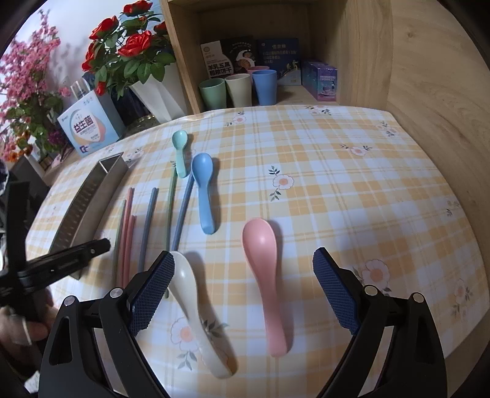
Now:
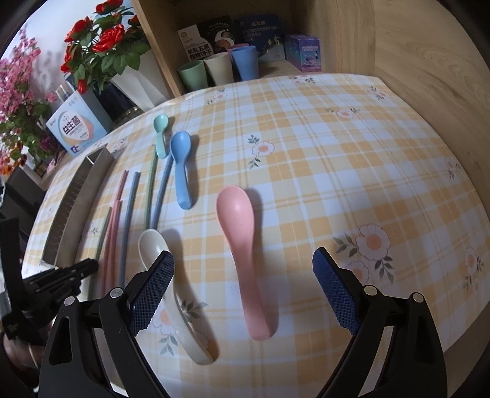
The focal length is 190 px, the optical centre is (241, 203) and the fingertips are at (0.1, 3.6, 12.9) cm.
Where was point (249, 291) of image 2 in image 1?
[272, 315]
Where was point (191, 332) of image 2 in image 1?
[213, 349]
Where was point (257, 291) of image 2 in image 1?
[279, 315]
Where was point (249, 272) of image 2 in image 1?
[272, 298]
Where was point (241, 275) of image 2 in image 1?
[265, 301]
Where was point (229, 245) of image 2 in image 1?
[254, 274]
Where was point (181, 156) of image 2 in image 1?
[203, 179]
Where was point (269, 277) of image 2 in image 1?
[287, 303]
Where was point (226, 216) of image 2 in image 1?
[252, 246]
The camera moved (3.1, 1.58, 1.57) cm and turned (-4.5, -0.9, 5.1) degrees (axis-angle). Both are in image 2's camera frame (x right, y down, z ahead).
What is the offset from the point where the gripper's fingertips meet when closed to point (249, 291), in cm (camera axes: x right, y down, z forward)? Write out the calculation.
Match in image 1: (272, 315)
Lens distortion: too large to triangulate
Estimated depth ≈ 14.1 cm
Right of the camera ≈ 0.6 cm
Down from the camera ≈ 7.1 cm
From the fingertips = (right, down, depth) − fingertips = (0.6, 7.1, 14.1) − (0.1, 3.6, 12.9) = (0.5, 3.5, 1.2) cm
Would the fingertips close on that exact spot? no
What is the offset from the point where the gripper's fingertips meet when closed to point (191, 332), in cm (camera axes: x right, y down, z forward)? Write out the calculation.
Match in image 1: (213, 349)
Lens distortion: too large to triangulate
Estimated depth ≈ 12.7 cm
Right of the camera ≈ -4.1 cm
Down from the camera ≈ 10.7 cm
From the fingertips = (right, down, depth) − fingertips = (-4.1, 10.7, 12.7) − (0.1, 3.6, 12.9) = (-4.2, 7.1, -0.2) cm
Would the fingertips close on that exact spot? no
